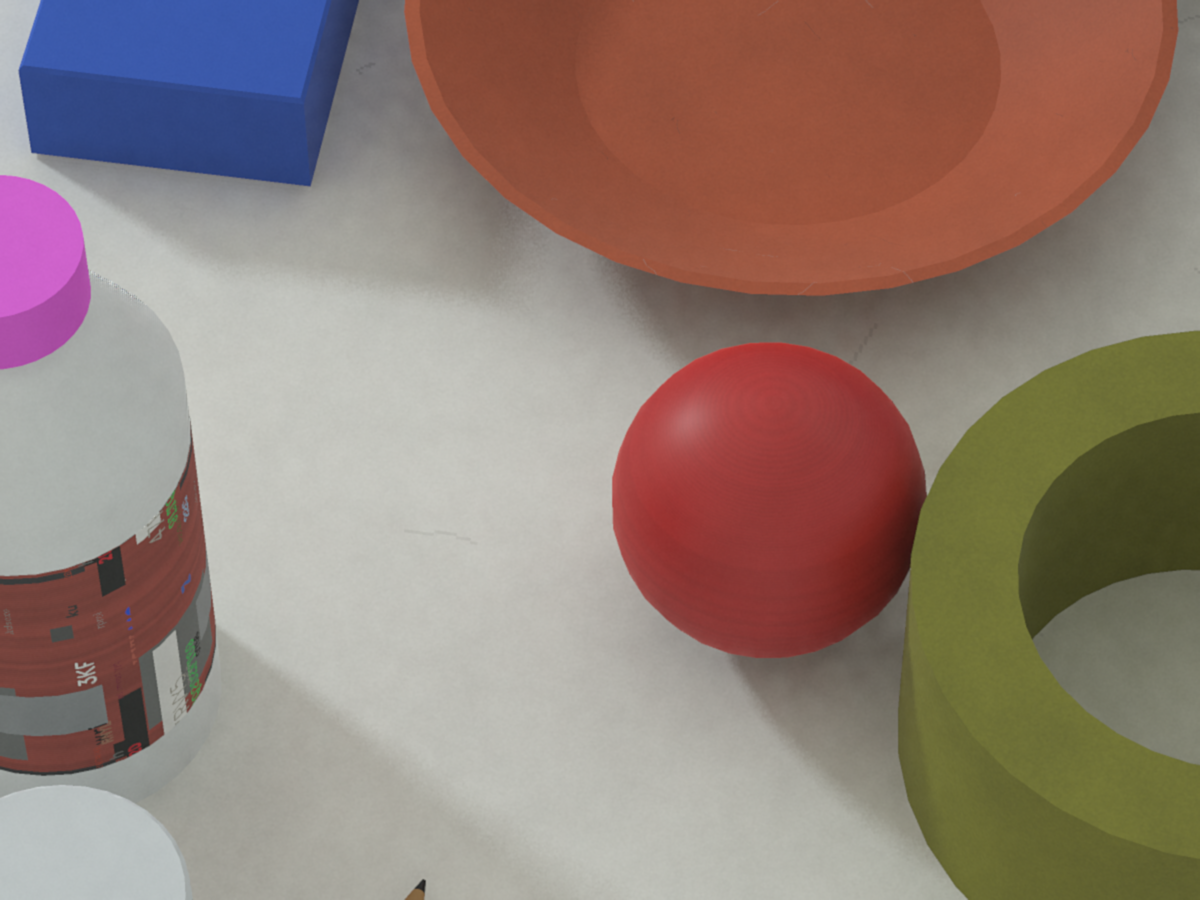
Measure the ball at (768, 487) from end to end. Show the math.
Physical size ≈ 5.6 cm
Edges: (731, 653), (801, 346)
Apparent size = sqrt((801 - 731)^2 + (653 - 346)^2) = 315 px
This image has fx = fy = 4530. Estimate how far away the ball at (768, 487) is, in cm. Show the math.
Depth = focal length * physical size / apparent size = 4530 * 5.6 / 315 = 80.5 cm
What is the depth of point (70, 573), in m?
0.749
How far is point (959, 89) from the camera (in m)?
0.905
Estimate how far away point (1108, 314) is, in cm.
87.6
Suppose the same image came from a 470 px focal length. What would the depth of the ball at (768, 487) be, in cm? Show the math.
Depth = focal length * physical size / apparent size = 470 * 5.6 / 315 = 8.4 cm
